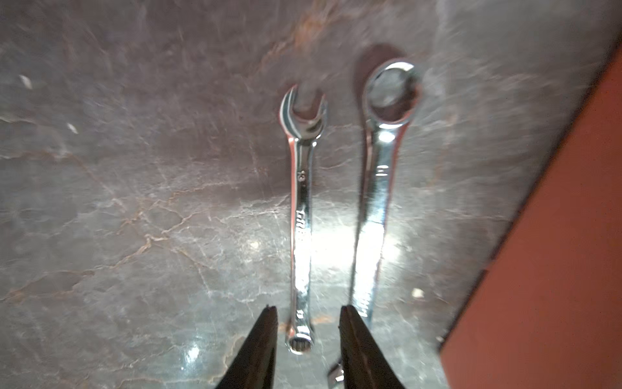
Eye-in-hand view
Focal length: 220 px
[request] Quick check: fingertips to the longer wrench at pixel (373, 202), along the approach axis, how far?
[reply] 5.1 cm.
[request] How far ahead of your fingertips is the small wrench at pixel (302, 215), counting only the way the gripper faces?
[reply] 5.2 cm.
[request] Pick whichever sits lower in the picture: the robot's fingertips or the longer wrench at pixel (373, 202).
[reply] The robot's fingertips.
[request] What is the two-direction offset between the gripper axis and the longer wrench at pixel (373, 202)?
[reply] Right: 3.8 cm / up: 2.5 cm.
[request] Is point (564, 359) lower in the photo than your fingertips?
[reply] Yes.
